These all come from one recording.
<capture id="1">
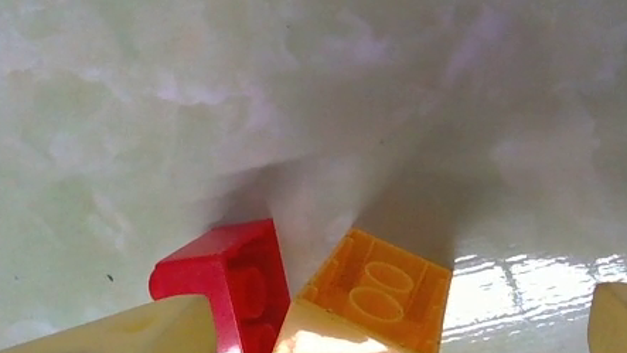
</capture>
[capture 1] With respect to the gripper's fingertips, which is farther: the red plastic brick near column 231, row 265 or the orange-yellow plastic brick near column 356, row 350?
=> the red plastic brick
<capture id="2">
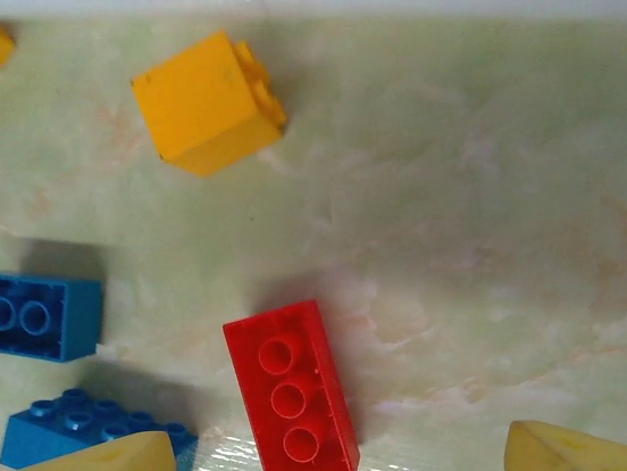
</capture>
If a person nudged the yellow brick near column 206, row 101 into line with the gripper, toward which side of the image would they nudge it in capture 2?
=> right
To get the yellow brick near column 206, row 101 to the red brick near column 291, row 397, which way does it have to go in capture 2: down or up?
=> down
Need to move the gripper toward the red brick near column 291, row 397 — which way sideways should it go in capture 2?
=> left
